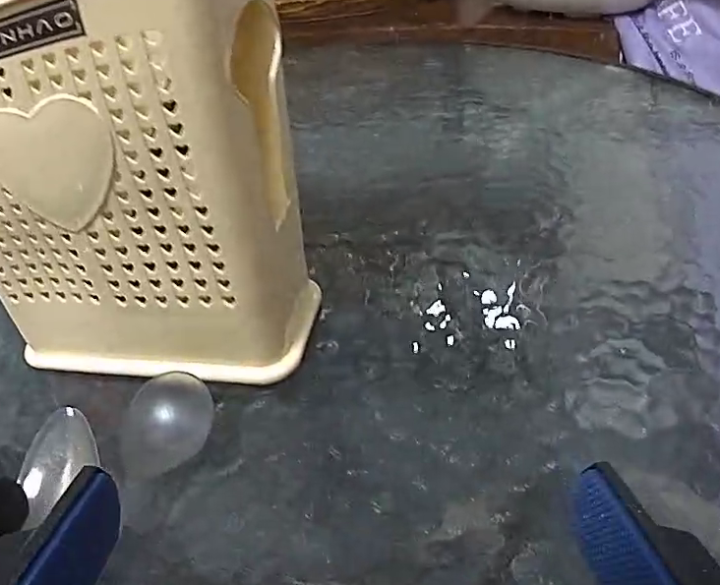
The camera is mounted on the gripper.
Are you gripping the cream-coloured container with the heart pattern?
No, you are not gripping it.
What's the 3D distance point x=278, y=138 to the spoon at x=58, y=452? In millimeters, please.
134
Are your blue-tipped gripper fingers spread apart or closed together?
Your gripper is open, with its fingers spread apart.
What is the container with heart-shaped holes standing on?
A dark glass tabletop
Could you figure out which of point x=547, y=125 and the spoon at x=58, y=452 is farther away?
point x=547, y=125
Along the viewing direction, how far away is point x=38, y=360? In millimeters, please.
246
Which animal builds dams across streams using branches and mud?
The beaver
